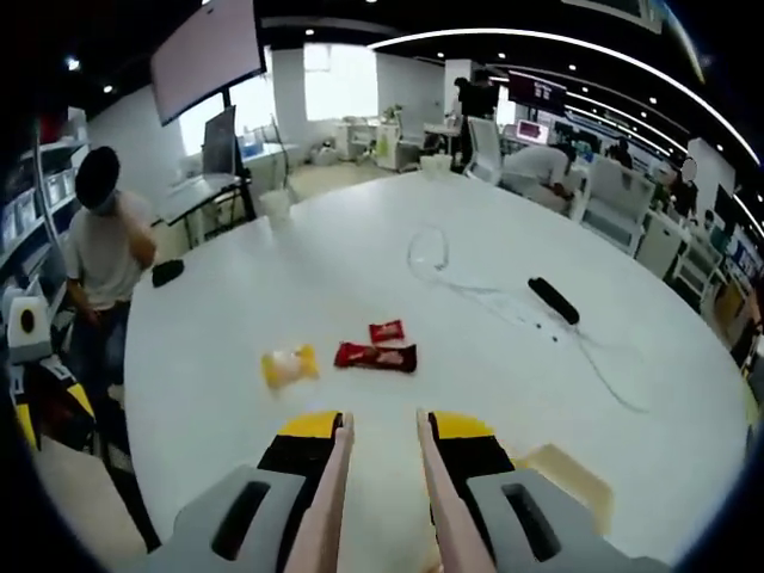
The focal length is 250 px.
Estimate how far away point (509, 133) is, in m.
2.129
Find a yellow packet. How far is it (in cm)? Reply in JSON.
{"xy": [290, 364], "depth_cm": 27.6}
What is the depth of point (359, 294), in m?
0.390
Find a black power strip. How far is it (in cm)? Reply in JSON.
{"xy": [553, 301], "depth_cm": 35.4}
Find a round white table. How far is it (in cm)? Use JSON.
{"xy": [239, 299], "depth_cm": 38.3}
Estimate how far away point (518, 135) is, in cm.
197.2
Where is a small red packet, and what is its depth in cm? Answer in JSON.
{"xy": [386, 330], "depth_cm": 32.1}
